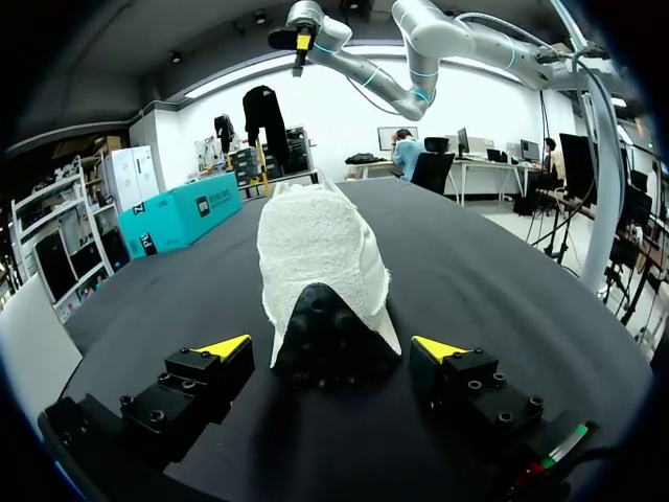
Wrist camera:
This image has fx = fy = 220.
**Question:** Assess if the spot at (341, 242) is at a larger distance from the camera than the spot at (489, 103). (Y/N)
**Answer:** N.

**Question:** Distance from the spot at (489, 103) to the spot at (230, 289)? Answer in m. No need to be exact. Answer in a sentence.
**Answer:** From the spot at (230, 289) to the spot at (489, 103) it is 4.5 m.

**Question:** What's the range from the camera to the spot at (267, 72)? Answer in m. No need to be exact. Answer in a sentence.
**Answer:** The image puts the spot at (267, 72) at a depth of 2.4 m.

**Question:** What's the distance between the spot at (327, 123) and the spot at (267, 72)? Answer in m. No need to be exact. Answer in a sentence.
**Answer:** The direct distance between the spot at (327, 123) and the spot at (267, 72) works out to 1.4 m.

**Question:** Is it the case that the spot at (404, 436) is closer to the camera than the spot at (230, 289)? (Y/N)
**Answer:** Y.

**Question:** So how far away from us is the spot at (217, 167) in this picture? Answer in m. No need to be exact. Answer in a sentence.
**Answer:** The range from the camera to the spot at (217, 167) is 3.0 m.

